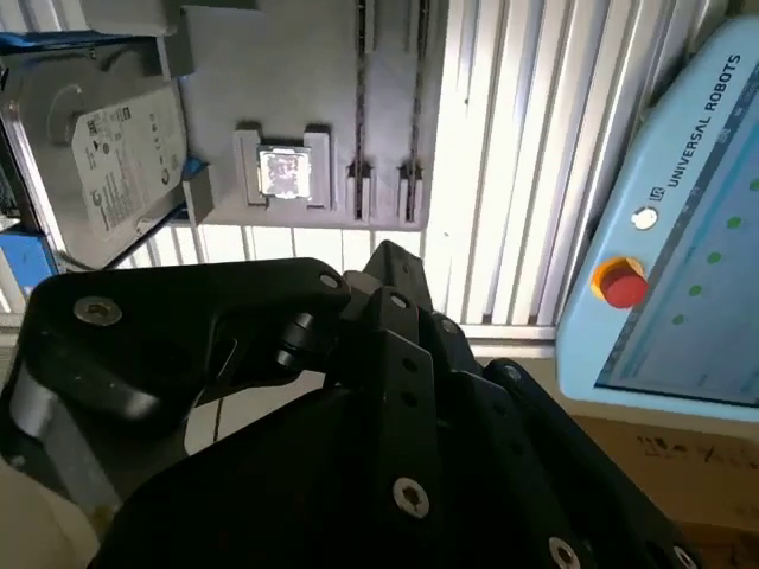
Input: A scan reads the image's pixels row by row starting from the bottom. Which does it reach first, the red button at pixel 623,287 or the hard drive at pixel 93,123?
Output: the red button
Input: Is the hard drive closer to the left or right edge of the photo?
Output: left
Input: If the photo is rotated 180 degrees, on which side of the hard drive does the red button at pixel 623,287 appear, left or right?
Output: left
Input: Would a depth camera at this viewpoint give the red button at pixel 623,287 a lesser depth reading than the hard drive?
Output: no
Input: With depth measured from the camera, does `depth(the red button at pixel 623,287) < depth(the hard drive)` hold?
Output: no
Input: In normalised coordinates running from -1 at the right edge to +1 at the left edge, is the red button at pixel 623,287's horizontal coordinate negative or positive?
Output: negative
